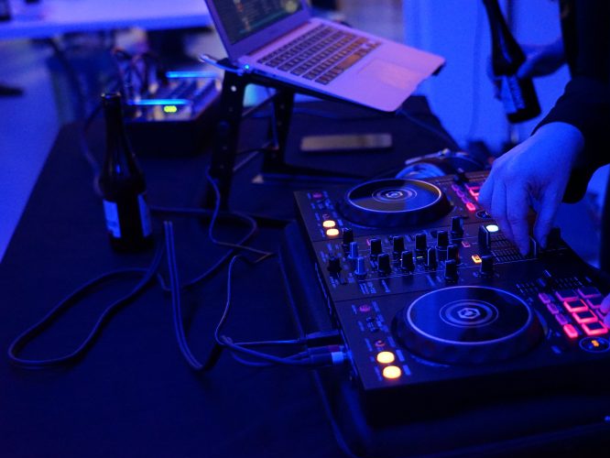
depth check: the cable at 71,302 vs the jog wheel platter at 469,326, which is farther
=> The cable.
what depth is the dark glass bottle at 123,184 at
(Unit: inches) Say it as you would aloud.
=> Fifty-six inches.
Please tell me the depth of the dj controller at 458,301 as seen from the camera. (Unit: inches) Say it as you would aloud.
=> Forty-two inches.
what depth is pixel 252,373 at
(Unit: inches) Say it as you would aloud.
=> Forty-seven inches.
